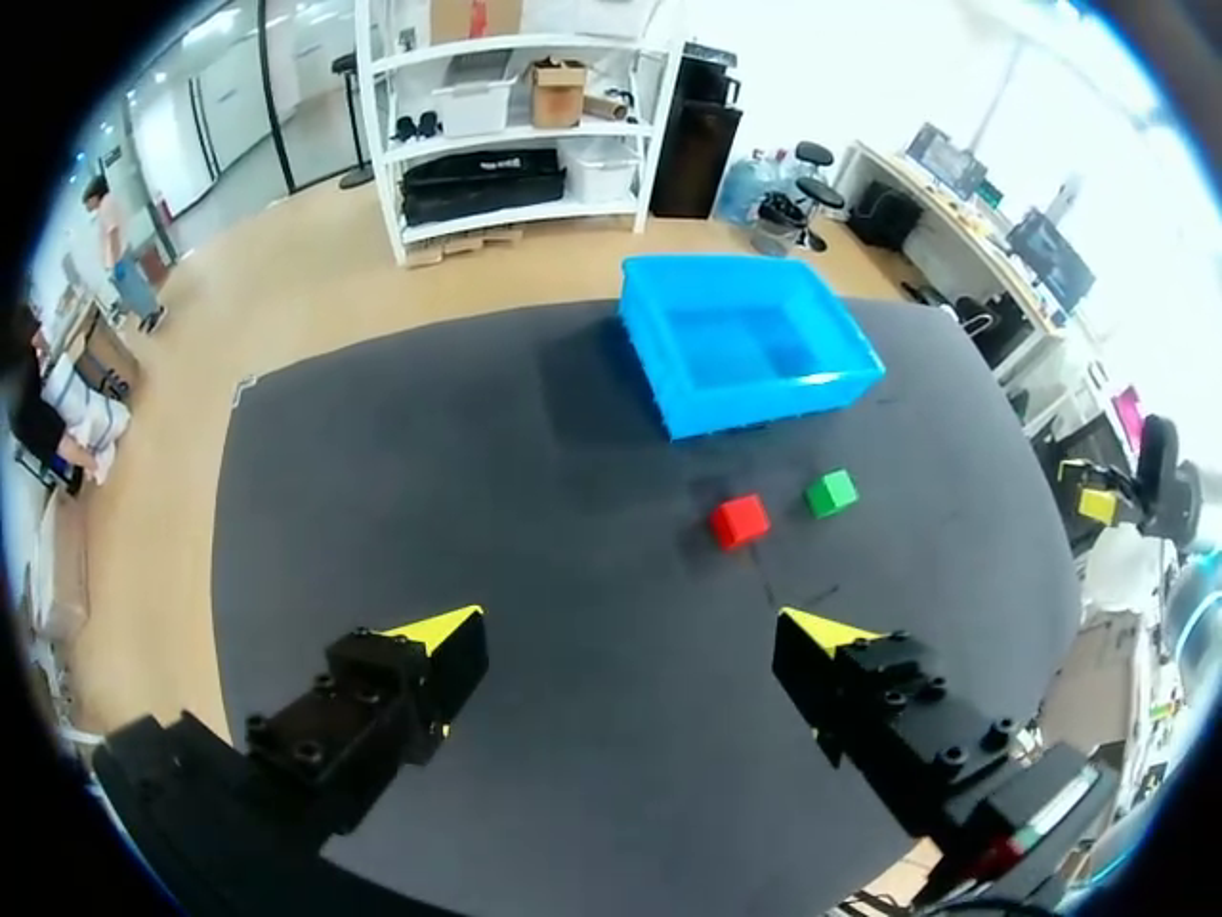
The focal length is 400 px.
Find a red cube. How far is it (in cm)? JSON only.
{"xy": [739, 520], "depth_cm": 28.3}
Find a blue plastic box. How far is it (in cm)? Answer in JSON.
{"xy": [745, 342], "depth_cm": 40.2}
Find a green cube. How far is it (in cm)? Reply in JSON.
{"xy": [833, 491], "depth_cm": 30.7}
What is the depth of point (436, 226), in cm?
132.1
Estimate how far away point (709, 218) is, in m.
1.867
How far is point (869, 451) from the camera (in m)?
0.371
